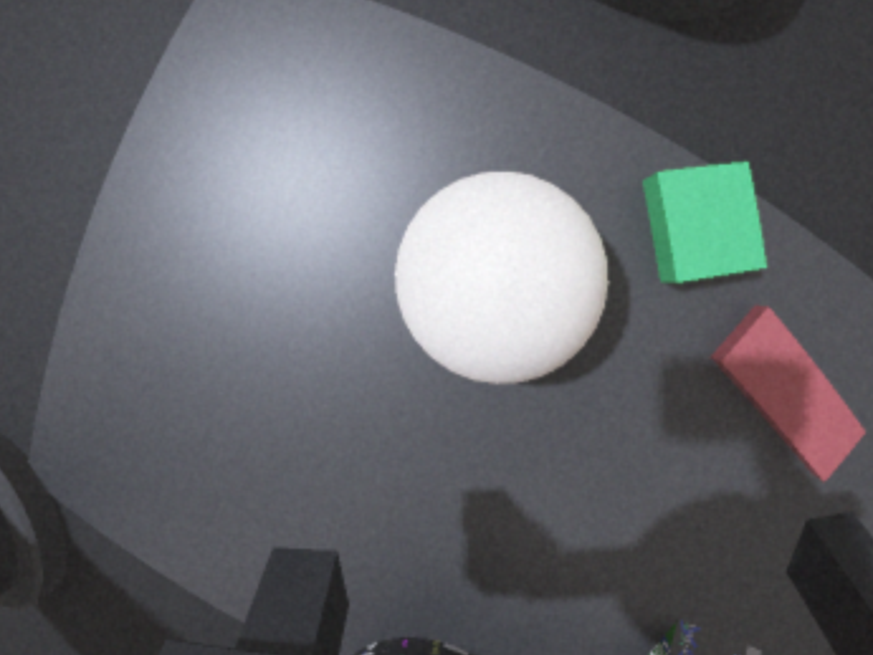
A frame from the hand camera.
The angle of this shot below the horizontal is 82°.
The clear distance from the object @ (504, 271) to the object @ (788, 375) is 2.0 inches.
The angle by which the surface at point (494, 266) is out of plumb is 82°.
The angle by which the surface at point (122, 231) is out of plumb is 90°.
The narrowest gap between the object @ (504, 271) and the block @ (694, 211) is 1.0 inches.
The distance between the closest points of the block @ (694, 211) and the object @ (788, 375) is 0.5 inches.
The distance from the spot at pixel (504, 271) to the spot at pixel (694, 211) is 2.9 inches.
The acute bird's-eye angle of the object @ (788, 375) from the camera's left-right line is 42°.
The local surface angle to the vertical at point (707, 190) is 90°.
